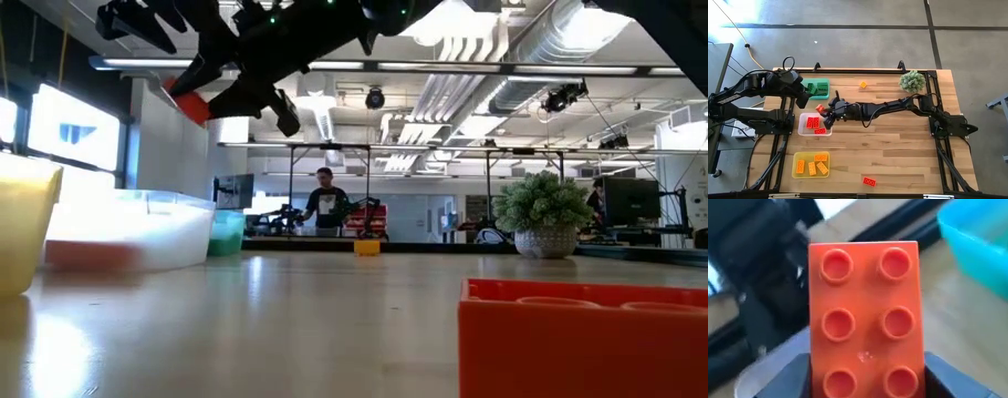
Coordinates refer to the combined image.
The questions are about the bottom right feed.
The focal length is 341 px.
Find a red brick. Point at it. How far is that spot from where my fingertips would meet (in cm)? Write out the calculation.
Where the fingertips would meet: at (862, 368), depth ≈ 10.9 cm
Red brick: at (866, 364), depth ≈ 9.0 cm
Forward = object depth - fingertip depth = 9.0 - 10.9 = -1.9 cm
Right of the fingertips ≈ -0.1 cm
Down from the fingertips ≈ -0.4 cm
Straight-line distance = √(forward² + right² + down²) = √((-1.9)² + (-0.1)² + (-0.4)²) = 1.9 cm
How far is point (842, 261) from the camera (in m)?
0.094
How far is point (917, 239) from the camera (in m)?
0.387
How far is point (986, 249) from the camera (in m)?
0.271
